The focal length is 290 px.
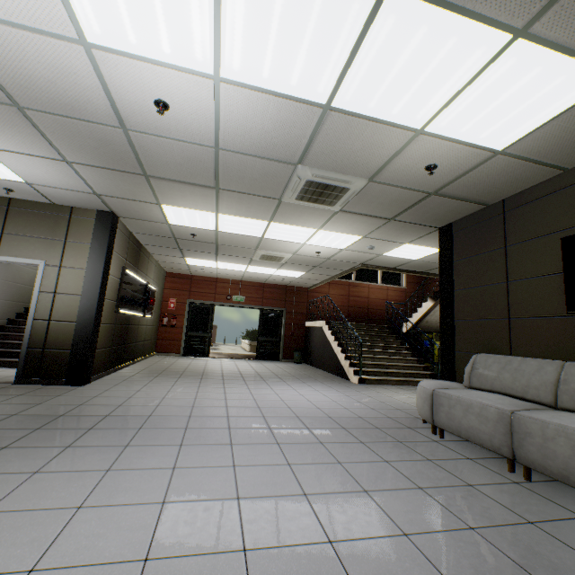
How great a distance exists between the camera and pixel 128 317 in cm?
734

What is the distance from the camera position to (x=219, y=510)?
6.23 feet

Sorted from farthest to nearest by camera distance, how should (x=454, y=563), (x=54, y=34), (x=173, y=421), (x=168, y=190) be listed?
1. (x=168, y=190)
2. (x=173, y=421)
3. (x=54, y=34)
4. (x=454, y=563)

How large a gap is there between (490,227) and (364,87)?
3.10 metres

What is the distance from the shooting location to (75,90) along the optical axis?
2699 mm

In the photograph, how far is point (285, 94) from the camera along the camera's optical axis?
102 inches

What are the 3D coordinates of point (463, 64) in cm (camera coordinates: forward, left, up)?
(218, -133, 169)

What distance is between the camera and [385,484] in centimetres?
240

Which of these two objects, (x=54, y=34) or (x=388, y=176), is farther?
(x=388, y=176)

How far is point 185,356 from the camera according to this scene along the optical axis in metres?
11.5

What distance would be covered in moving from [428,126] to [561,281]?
7.79 feet

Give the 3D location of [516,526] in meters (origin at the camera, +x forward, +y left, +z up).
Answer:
(1.96, -1.56, -1.63)

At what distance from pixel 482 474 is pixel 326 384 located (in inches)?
179

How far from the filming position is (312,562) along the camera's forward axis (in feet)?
4.99

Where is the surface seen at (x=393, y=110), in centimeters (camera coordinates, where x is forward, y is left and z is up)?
(266, -98, 164)

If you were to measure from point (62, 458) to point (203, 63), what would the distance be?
11.5 ft

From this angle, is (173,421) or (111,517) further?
(173,421)

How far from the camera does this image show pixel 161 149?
3518 millimetres

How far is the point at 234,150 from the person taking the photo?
3.43 metres

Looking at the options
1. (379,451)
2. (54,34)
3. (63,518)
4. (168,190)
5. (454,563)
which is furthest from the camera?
(168,190)

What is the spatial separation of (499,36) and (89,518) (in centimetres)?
409

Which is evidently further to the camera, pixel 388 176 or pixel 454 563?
pixel 388 176

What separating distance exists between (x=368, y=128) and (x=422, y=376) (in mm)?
7649
